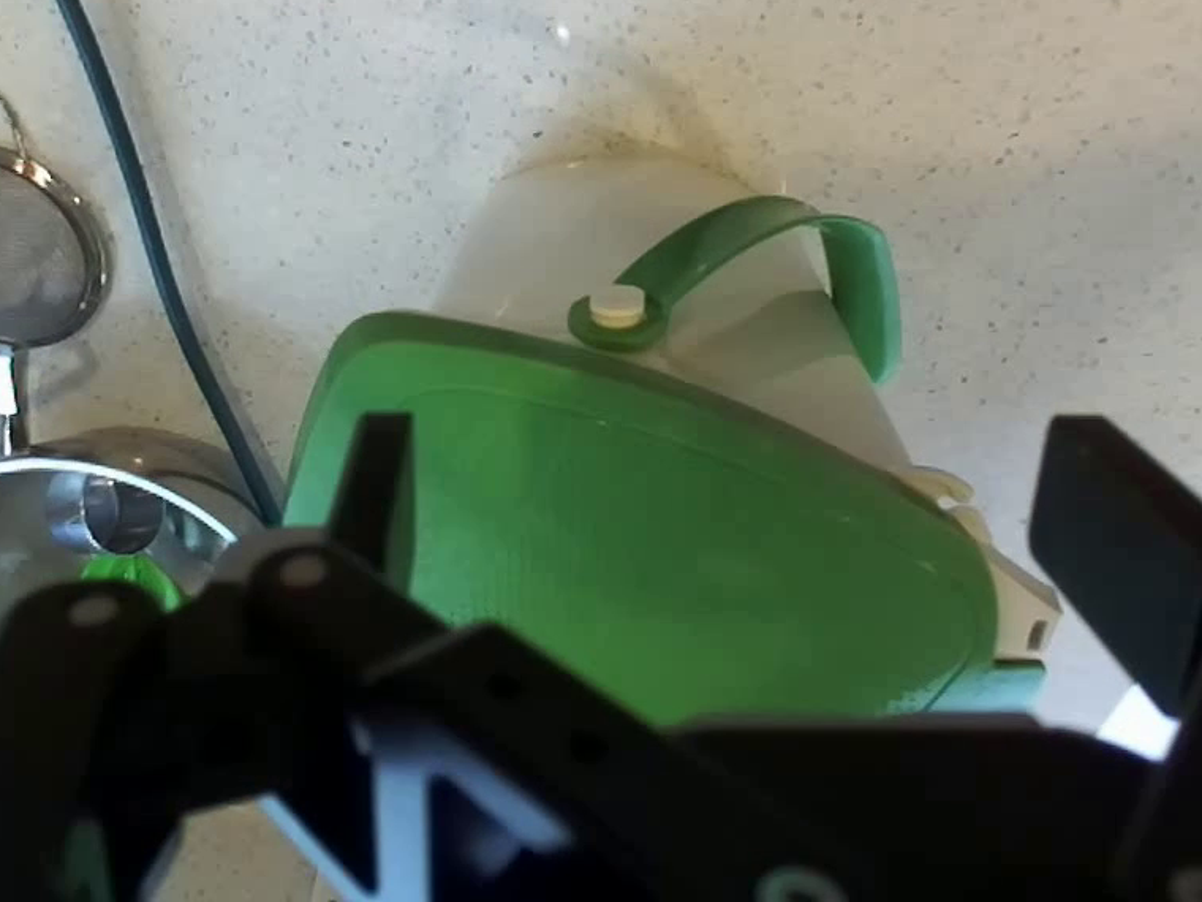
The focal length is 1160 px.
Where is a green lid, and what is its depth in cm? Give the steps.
Location: (709, 559)
Opposite edges: (318, 381), (949, 683)
Size in pixels = sqrt((949 - 318)**2 + (683 - 381)**2) = 700 px
Actual size ~ 16.7 cm
Distance = focal length * actual size / size in pixels = 1160 * 16.7 / 700 = 27.7 cm
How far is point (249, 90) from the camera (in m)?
0.49
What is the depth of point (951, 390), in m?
0.53
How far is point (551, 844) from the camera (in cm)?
7.8
